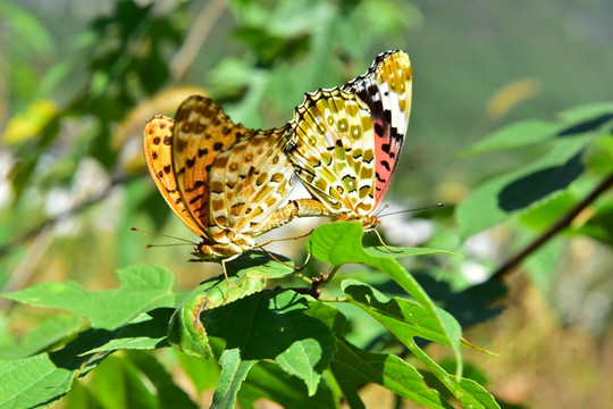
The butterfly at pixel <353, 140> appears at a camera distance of 23.8 cm.
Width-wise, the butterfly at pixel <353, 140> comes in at 2.9 cm.
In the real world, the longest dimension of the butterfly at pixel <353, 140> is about 4.5 cm.
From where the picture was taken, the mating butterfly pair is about 22.7 cm away.
